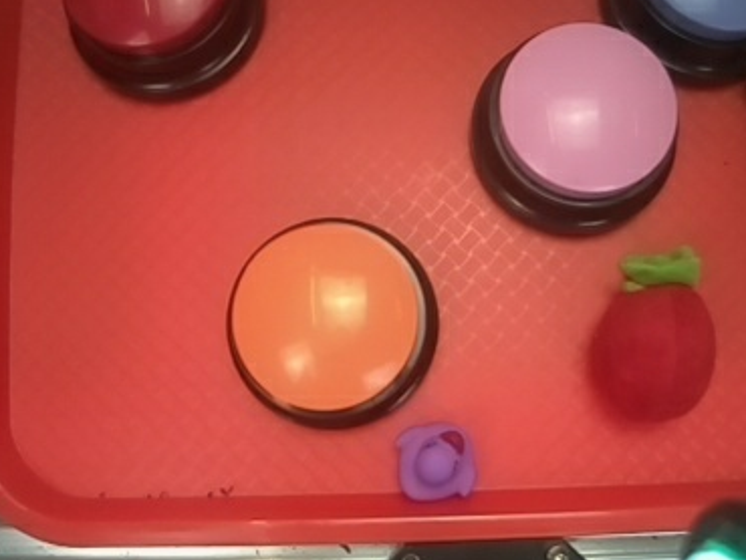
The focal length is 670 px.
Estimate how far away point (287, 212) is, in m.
0.292
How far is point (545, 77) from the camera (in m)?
0.263
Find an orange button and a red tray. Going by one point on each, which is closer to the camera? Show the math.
Orange button: pixel (331, 319), depth ~ 25.6 cm
Red tray: pixel (103, 401), depth ~ 28.8 cm
Comparison: 25.6 < 28.8
Closer to the camera: orange button
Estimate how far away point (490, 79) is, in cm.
27.5
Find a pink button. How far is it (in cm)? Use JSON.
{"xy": [583, 115], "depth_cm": 26.2}
